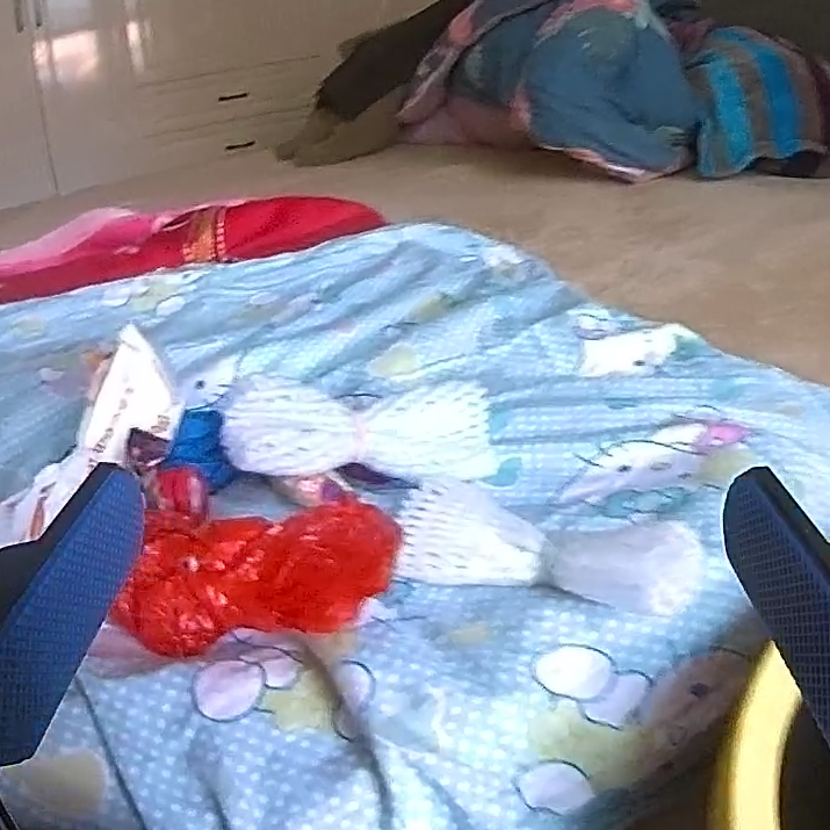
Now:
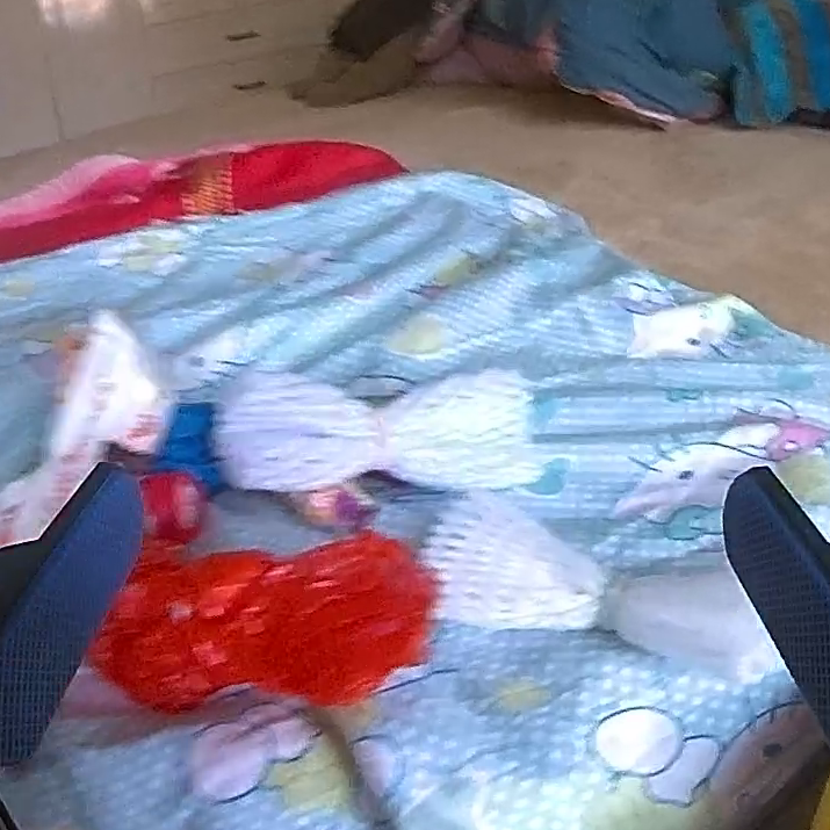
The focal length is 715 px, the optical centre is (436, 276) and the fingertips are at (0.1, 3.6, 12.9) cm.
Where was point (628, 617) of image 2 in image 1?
[565, 569]
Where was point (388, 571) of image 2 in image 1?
[364, 528]
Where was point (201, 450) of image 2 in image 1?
[206, 448]
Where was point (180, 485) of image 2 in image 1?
[187, 477]
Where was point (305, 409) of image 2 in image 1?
[297, 407]
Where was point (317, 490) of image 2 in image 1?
[305, 476]
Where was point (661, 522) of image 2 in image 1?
[599, 505]
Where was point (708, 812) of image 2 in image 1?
[640, 738]
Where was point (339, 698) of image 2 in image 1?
[322, 626]
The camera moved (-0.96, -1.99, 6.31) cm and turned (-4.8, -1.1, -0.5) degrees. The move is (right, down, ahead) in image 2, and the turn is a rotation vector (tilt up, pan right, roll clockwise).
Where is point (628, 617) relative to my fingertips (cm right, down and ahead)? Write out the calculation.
Same point in image 1: (565, 569)
Lens distortion: too large to triangulate
Depth by eye ~ 22.5 cm
Right of the camera ~ 6.8 cm
Down from the camera ~ 12.0 cm
Offset = (right, down, depth) - fingertips = (6.8, 12.0, 22.5) - (0.1, 3.6, 12.9) = (6.7, 8.4, 9.6) cm
Is that point where the fingertips would close? no
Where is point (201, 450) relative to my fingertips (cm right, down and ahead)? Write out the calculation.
Same point in image 1: (206, 448)
Lens distortion: significant, but it mostly cancels in the depth
Corrected for the turn = (206, 448) rotated by (4.8, 1.1, 0.5) degrees = (223, 383)
Parallax in y = 383 - 450 = -67 px
Pixels from centre = 383 - 276 = 107 px
Depth = (focal length * move down - pixels from centre * move ahead) / parallax = (715 * (-1.99) - 107 * 6.31) / (-67) = (-1422.85 - 675.17) / (-67) = -2098.02 / (-67) = 31.3 cm
Right of the camera ~ -11.0 cm
Down from the camera ~ 8.1 cm
Offset = (right, down, depth) - fingertips = (-11.0, 8.1, 31.3) - (0.1, 3.6, 12.9) = (-11.1, 4.5, 18.4) cm
Is that point where the fingertips would close? no
